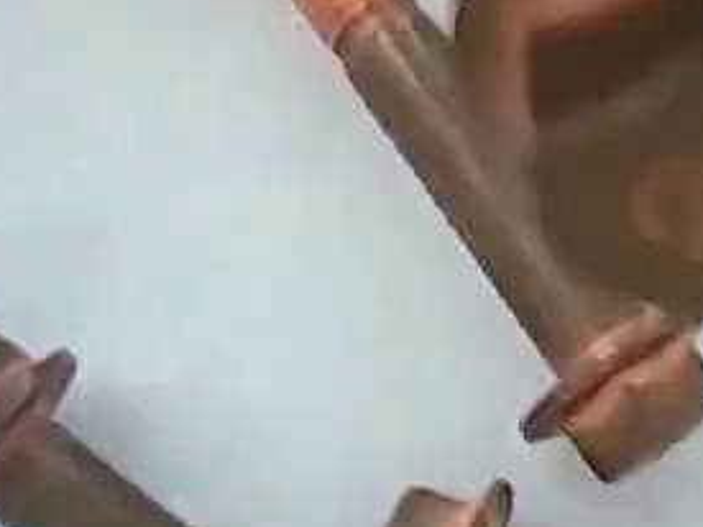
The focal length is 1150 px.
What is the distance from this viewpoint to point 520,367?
0.24 meters

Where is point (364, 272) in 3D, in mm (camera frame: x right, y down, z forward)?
(3, 2, 242)

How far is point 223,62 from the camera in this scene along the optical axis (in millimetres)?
240

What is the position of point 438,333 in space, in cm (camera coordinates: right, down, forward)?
(1.8, 1.5, 24.1)

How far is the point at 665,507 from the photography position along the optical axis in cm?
23.9

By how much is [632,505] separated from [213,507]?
0.296ft

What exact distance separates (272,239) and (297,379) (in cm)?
3.1

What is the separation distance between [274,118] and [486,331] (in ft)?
0.20

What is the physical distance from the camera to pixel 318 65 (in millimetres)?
237

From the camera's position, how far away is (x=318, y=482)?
0.25m

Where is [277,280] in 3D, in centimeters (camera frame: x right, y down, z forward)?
(-1.6, 0.4, 24.5)

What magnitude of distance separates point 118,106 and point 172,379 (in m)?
0.06

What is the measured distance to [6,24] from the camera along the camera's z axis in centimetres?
24.5

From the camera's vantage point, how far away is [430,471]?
0.24m

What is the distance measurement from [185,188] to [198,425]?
0.05 meters

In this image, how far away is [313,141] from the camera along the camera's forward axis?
0.24 m

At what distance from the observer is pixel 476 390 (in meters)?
0.24
